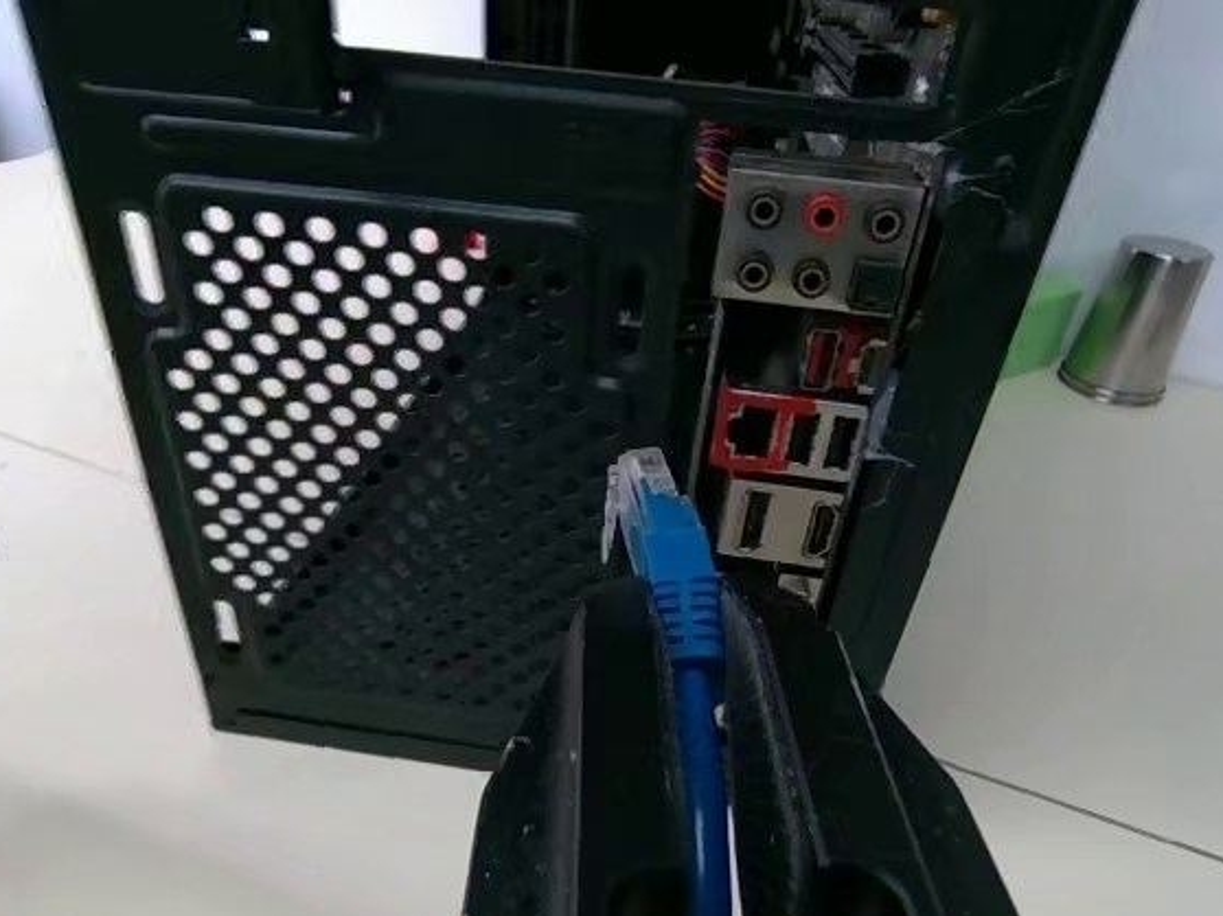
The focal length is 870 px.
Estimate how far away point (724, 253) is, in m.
0.169
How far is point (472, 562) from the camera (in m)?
0.219
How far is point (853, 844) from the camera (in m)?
0.059
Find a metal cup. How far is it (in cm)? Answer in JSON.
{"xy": [1132, 321], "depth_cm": 47.6}
